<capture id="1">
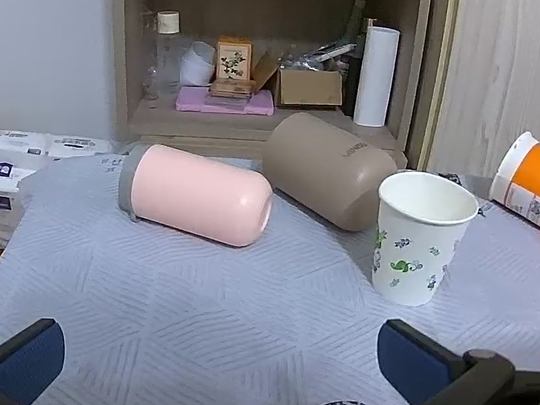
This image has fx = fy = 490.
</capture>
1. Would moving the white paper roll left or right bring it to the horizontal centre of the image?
left
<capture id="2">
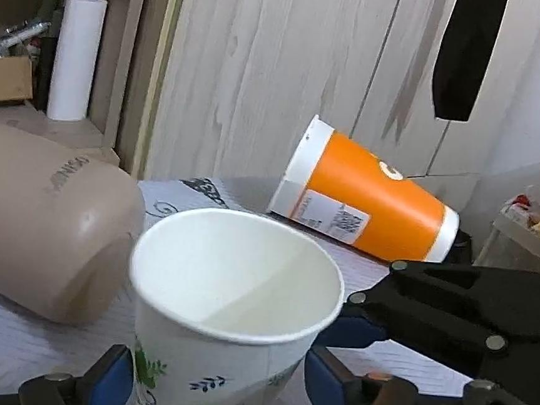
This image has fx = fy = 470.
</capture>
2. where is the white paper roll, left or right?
left
